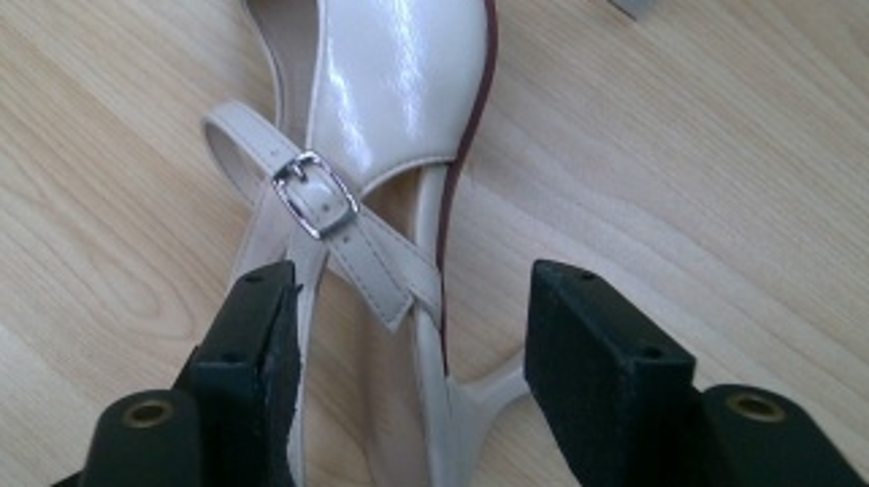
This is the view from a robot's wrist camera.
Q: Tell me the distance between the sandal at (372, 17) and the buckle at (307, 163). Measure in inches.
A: Approximately 1.6 inches.
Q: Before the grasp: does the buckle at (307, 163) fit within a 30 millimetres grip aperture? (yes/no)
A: Yes.
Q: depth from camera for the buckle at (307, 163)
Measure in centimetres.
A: Approximately 12.5 centimetres.
